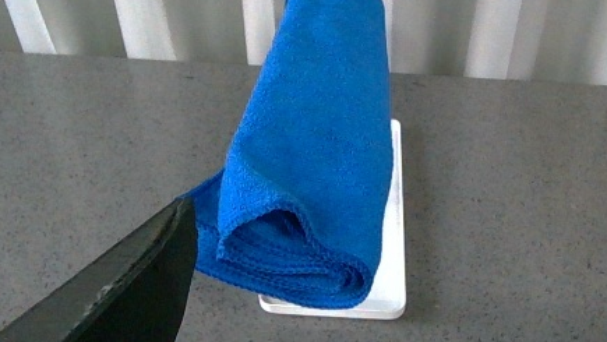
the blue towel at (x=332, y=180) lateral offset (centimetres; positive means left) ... +2.8
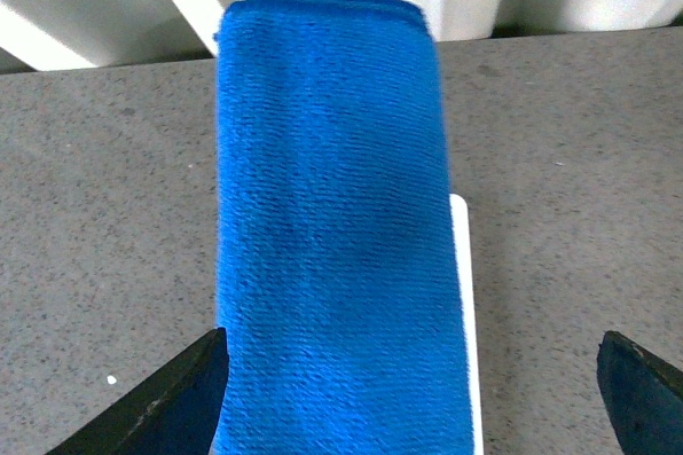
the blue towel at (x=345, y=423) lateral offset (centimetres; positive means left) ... +1.6
